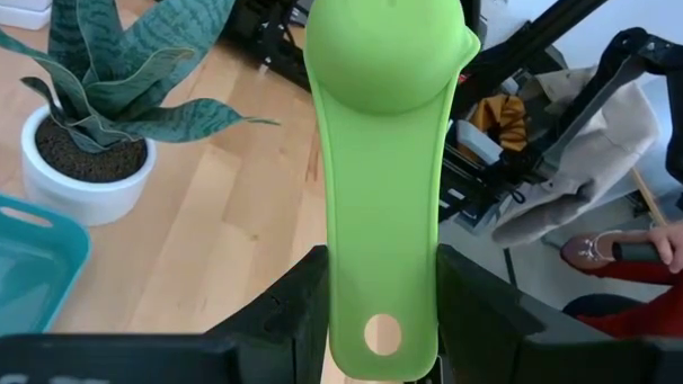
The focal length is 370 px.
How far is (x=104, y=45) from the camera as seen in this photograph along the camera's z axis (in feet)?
0.850

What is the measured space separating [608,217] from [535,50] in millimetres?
2947

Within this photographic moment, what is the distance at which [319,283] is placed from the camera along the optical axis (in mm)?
81

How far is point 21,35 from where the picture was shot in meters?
0.403

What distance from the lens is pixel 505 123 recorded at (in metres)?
1.508

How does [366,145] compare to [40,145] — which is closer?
[366,145]

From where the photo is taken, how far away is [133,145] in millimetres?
342

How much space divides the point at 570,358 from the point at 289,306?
1.78 inches

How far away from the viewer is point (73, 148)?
30.8cm

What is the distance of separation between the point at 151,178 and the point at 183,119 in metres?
0.168

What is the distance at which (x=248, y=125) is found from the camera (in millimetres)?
537

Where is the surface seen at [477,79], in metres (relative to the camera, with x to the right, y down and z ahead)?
(0.230, -0.191, 0.615)

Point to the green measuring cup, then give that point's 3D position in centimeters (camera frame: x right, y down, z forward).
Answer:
(389, 159), at (1.3, -0.9, 10.2)

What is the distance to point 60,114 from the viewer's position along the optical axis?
10.10 inches

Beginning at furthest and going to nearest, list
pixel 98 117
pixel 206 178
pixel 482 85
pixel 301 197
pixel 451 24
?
pixel 482 85 > pixel 301 197 > pixel 206 178 > pixel 98 117 > pixel 451 24

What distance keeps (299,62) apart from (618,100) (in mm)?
1193

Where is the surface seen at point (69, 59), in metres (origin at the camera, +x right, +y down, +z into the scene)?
(-0.195, -0.095, 0.263)

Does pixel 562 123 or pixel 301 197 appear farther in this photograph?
pixel 562 123
